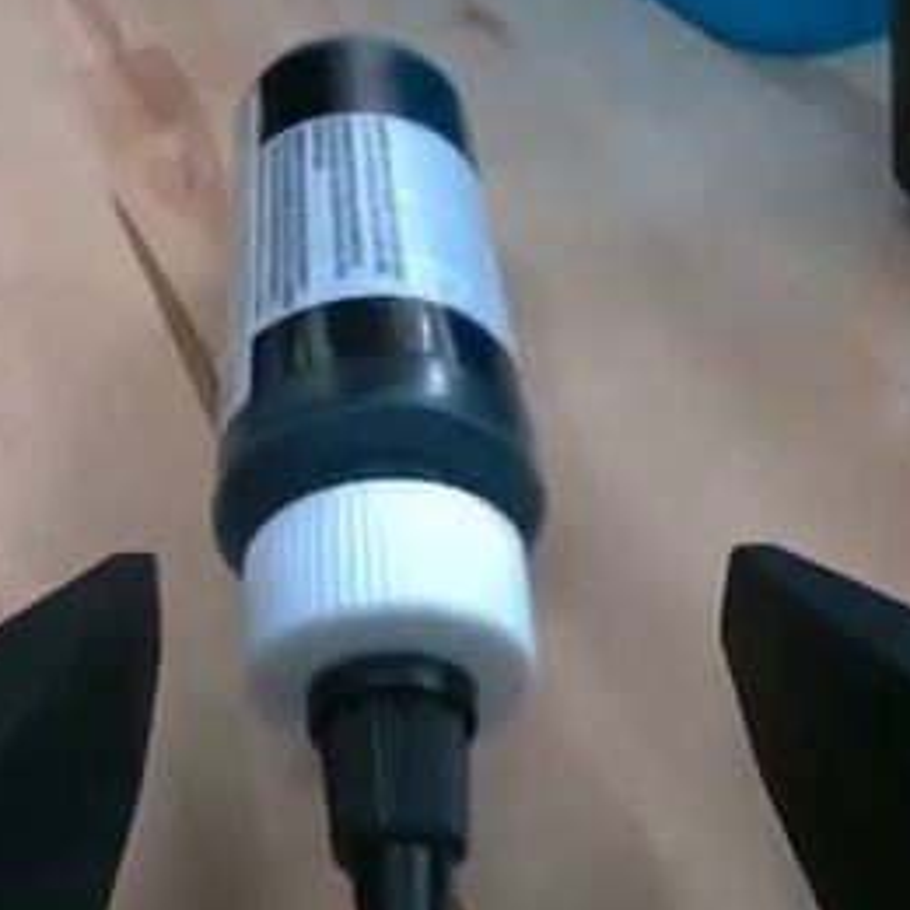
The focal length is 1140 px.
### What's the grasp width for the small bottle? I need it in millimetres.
roughly 32 mm

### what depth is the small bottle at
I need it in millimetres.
roughly 102 mm

